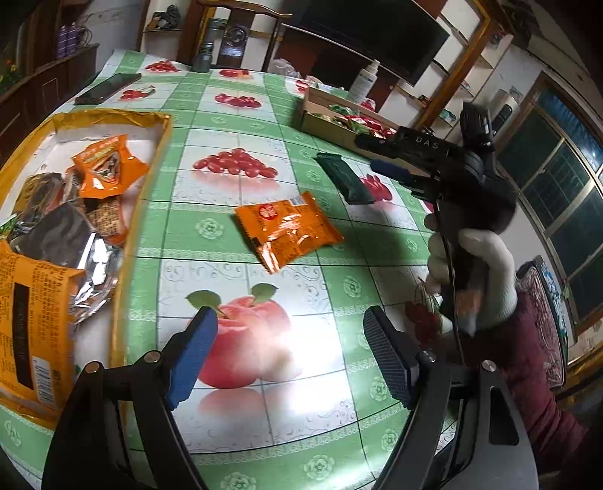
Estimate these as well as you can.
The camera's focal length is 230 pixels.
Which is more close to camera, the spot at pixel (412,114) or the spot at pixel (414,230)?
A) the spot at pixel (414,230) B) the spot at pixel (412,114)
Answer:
A
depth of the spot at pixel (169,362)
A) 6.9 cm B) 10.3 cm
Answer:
A
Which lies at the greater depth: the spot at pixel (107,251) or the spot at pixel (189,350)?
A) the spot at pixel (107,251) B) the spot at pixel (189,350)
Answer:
A
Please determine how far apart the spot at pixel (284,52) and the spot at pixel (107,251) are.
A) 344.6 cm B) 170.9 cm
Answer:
B
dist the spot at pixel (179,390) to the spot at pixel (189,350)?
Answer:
1.8 cm.
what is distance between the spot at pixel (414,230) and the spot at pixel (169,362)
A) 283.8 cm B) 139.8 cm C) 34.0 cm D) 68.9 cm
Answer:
C
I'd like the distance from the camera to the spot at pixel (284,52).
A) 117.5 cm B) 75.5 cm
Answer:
A
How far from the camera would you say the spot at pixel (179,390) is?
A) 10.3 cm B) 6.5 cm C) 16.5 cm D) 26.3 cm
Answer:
B
